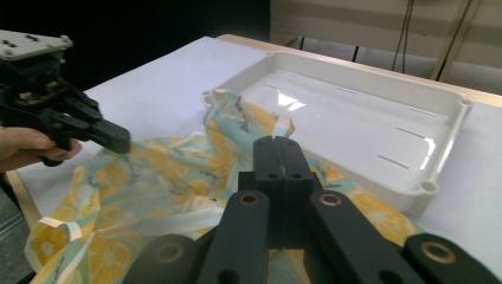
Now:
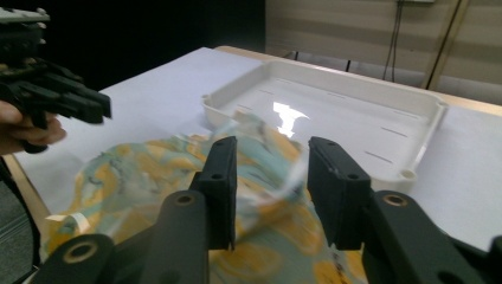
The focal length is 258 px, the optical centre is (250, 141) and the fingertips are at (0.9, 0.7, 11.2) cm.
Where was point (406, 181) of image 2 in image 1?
[427, 194]
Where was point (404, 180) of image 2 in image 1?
[424, 193]
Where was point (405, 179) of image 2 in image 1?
[425, 192]
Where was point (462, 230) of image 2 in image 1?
[489, 247]
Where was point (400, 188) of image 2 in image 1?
[418, 202]
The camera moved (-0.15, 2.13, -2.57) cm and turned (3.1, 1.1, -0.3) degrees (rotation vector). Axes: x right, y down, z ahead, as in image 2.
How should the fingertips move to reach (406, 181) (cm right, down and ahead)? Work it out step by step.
Same point in image 1: (427, 194)
Lens distortion: small
Corrected for the turn = (427, 194) rotated by (-3.1, -1.1, 0.3) degrees = (422, 209)
Shift in y = 209 - 181 = 28 px
Pixels from centre = 209 - 141 = 68 px
Depth = (focal length × move down - pixels from centre × move ahead) / shift = (258 × 2.13 - 68 × (-2.57)) / 28 = (549.54 - (-174.76)) / 28 = 724.3 / 28 = 25.9 cm
Right of the camera ≈ 15.8 cm
Down from the camera ≈ 4.1 cm
Offset = (right, down, depth) - fingertips = (15.8, 4.1, 25.9) - (0.9, 0.7, 11.2) = (14.9, 3.4, 14.7) cm
Would the fingertips close on that exact spot? no
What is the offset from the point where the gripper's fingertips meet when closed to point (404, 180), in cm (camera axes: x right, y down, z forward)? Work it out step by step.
Same point in image 1: (424, 193)
Lens distortion: small
Corrected for the turn = (424, 193) rotated by (-3.1, -1.1, 0.3) degrees = (419, 208)
Shift in y = 208 - 180 = 28 px
Pixels from centre = 208 - 141 = 67 px
Depth = (focal length × move down - pixels from centre × move ahead) / shift = (258 × 2.13 - 67 × (-2.57)) / 28 = (549.54 - (-172.19)) / 28 = 721.73 / 28 = 25.8 cm
Right of the camera = (x - centre x) × depth / focal length = (404 - 250) × 25.8 / 258 = 15.4 cm
Down from the camera = (y - centre y) × depth / focal length = (180 - 141) × 25.8 / 258 = 3.9 cm
Offset = (right, down, depth) - fingertips = (15.4, 3.9, 25.8) - (0.9, 0.7, 11.2) = (14.5, 3.2, 14.6) cm
Would the fingertips close on that exact spot? no
